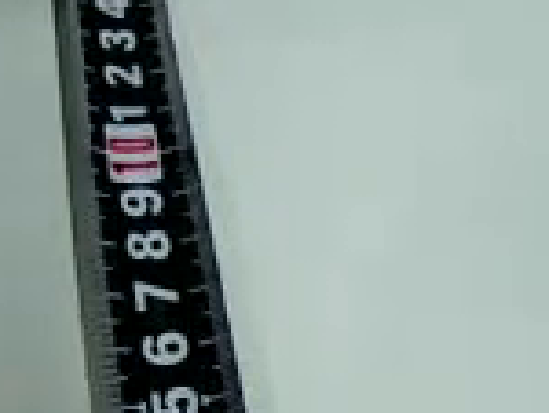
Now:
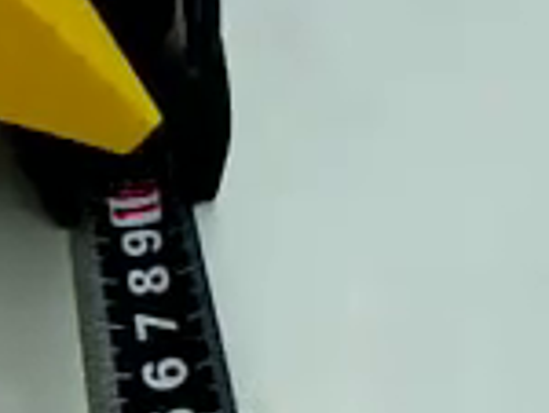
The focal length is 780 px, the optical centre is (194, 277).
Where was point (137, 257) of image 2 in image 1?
out of view
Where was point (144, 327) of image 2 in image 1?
out of view
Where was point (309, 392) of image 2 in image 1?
out of view
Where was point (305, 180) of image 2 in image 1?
out of view
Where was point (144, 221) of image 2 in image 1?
out of view
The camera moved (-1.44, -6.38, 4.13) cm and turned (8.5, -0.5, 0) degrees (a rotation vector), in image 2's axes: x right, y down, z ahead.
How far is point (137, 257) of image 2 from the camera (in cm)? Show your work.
Match in image 1: out of view, so can't triangulate
Depth ≈ 14.5 cm
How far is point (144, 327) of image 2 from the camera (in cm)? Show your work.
Match in image 1: out of view, so can't triangulate
Depth ≈ 13.6 cm
